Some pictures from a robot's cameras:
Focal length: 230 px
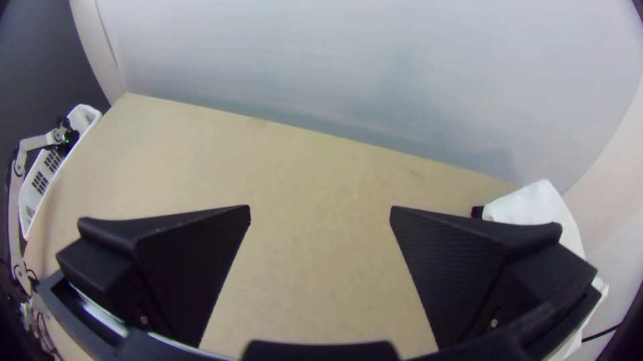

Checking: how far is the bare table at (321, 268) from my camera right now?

268 mm

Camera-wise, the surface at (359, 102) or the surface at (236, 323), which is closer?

the surface at (236, 323)

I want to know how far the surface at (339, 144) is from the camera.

406 mm

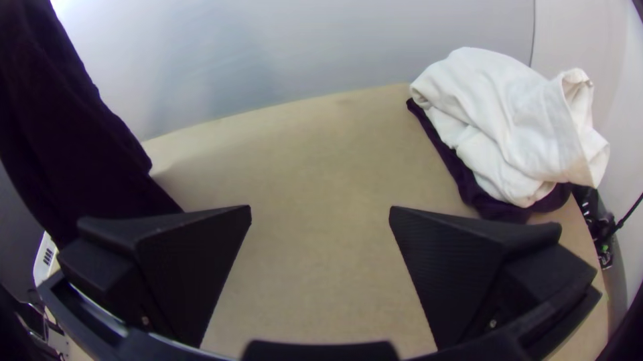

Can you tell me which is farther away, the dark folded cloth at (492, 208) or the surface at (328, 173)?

the surface at (328, 173)

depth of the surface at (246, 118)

470 mm

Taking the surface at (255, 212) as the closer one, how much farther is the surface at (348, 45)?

219 mm

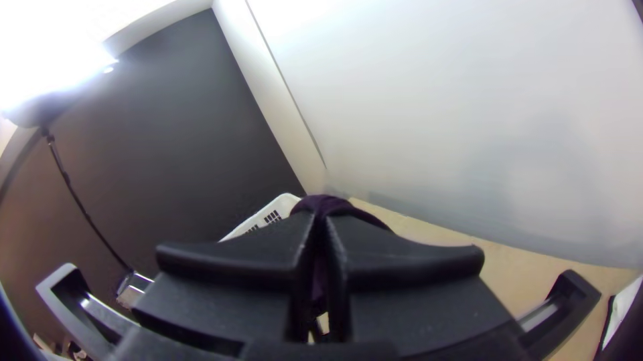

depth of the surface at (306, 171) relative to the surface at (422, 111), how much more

972 mm

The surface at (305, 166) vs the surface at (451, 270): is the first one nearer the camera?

no

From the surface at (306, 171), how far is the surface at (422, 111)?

1074 mm

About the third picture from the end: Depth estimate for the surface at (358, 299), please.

241 mm

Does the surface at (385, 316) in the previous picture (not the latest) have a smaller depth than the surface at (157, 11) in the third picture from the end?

yes

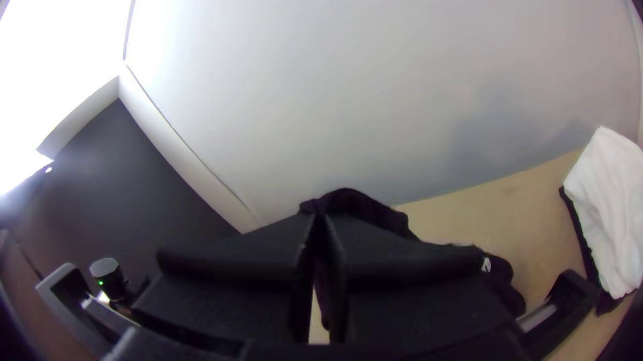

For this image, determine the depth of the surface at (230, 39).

582 mm

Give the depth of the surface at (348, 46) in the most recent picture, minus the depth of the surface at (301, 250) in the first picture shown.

194 mm

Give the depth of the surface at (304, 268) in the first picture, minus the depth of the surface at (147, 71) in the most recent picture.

-603 mm

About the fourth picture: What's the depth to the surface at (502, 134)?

438 mm

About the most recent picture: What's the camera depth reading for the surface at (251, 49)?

578 mm

